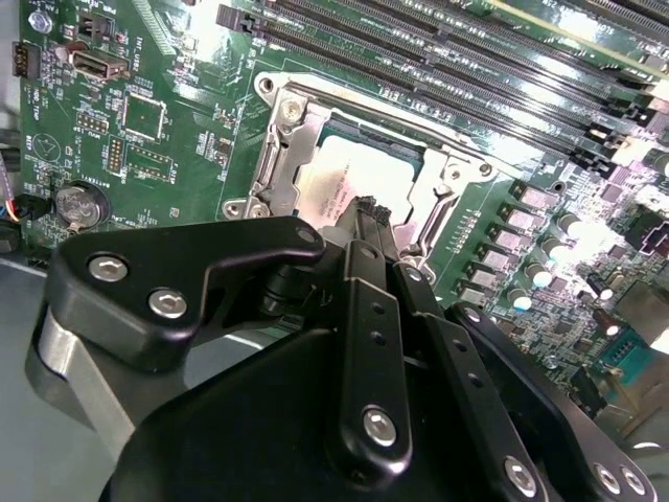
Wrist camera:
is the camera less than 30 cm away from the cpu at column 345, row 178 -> Yes.
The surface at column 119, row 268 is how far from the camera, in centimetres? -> Around 7.5 cm.
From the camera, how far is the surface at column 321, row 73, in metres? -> Around 0.157 m.
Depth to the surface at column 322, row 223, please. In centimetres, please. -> Around 17.7 cm.
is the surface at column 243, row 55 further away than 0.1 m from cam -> Yes.
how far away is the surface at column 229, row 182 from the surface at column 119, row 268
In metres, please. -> Around 0.110 m.
